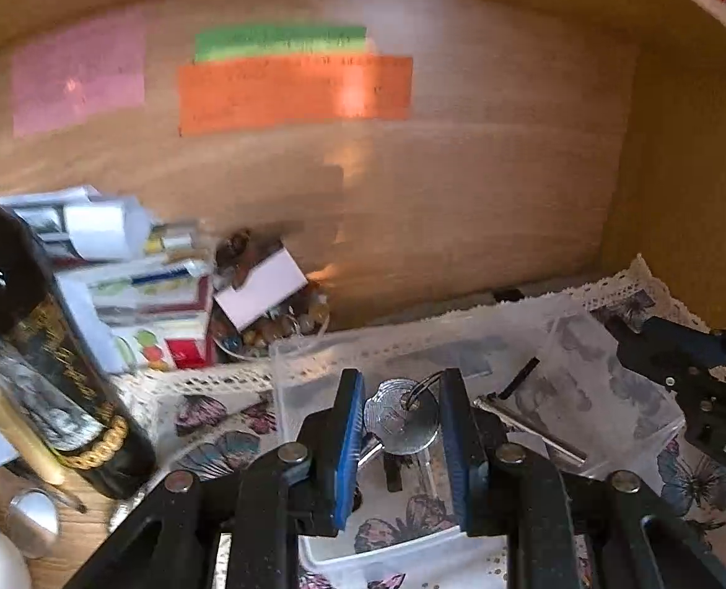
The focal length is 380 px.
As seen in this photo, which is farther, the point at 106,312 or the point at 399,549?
the point at 106,312

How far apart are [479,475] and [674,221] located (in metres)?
0.455

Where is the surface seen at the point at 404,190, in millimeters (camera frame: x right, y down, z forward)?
(40, -102, 362)

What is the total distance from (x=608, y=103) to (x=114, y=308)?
0.541 meters

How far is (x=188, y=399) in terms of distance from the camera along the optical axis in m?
0.273

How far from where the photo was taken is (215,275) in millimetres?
290

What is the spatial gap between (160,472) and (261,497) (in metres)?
0.230

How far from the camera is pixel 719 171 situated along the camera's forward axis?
25.8 cm

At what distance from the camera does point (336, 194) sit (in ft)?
1.136

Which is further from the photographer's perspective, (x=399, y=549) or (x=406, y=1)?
(x=406, y=1)

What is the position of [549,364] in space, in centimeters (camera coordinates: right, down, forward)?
(17.8, 6.9, 33.1)

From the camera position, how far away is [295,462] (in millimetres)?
77

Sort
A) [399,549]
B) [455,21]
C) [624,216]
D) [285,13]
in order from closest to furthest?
[399,549] < [285,13] < [455,21] < [624,216]

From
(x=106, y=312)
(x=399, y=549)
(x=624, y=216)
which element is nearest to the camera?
(x=399, y=549)

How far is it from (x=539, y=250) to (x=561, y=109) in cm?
18.3

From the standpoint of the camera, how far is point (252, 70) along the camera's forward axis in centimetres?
26.4

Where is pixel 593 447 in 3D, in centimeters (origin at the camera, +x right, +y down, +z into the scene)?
(18.3, 12.7, 24.9)

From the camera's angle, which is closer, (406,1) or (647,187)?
(406,1)

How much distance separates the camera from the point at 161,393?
265mm

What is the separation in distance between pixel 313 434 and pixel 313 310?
0.245 m

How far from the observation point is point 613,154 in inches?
15.59

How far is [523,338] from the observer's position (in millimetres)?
363

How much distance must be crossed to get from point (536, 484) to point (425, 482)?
200 mm
